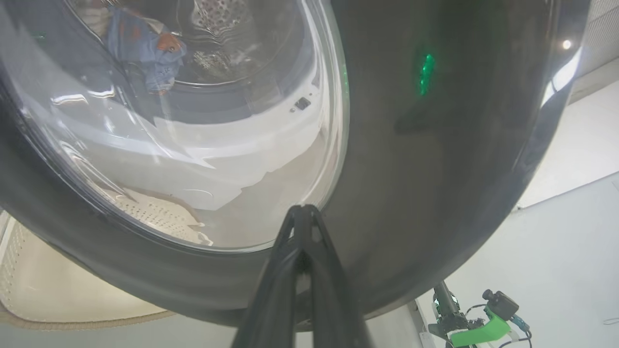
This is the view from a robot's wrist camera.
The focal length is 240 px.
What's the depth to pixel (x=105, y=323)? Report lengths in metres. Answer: Looks like 0.422 metres.
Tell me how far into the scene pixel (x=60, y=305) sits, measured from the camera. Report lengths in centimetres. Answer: Around 39.8 centimetres.
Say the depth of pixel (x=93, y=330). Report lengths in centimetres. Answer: Roughly 41.5 centimetres.
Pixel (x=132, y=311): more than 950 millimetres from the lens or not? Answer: No
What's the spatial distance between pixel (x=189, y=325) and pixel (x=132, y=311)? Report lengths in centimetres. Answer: 13.1 centimetres or so.
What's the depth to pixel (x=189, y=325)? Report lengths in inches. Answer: I'd estimate 21.4 inches.
